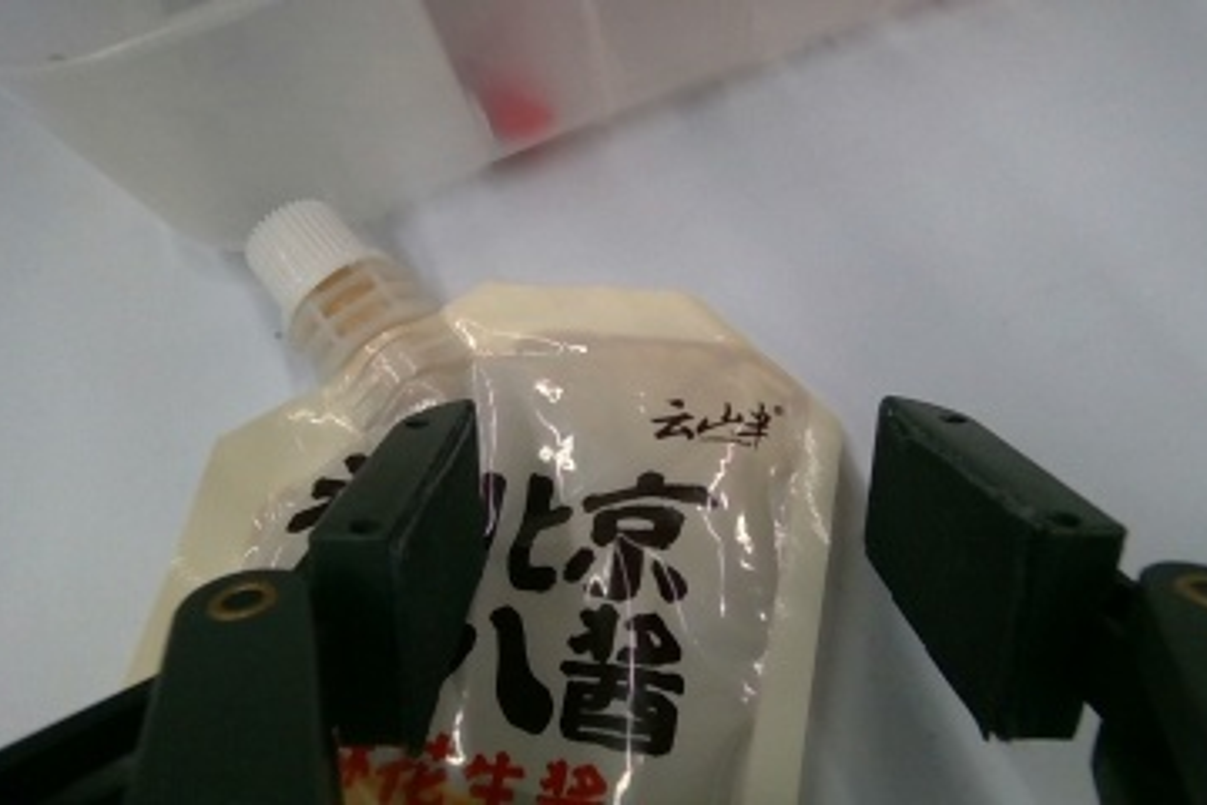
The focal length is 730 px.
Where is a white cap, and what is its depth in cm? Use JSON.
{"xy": [303, 243], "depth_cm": 11.6}
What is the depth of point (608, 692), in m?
0.087
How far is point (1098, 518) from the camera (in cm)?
6.4
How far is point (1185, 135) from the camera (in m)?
0.130
